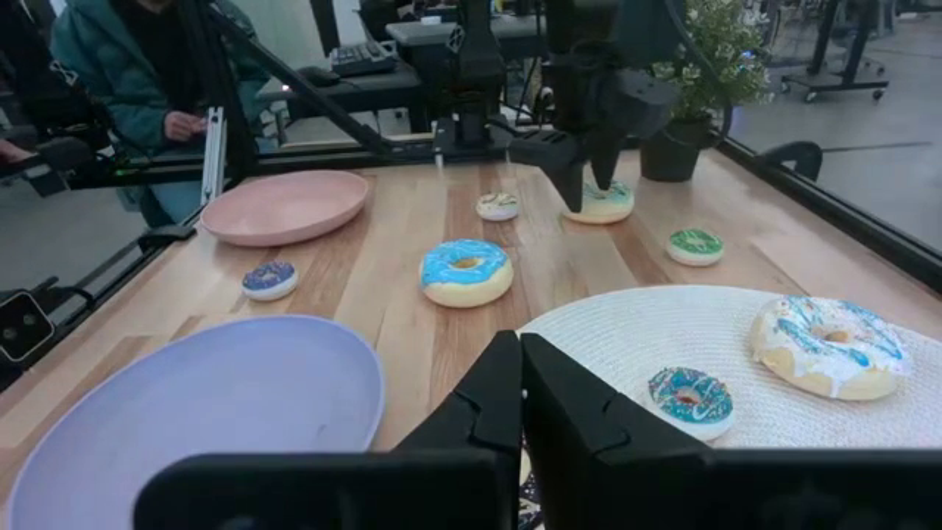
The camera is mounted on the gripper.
Packing a shelf left to right in the order shown in the photo, does the blue donut at (462,262) go in before or after the tiny teal donut at (692,398)?
before
To guard the blue donut at (462,262) against a sideways collision with the tiny teal donut at (692,398), on which side of the blue donut at (462,262) should a bumper go, left or right?
right
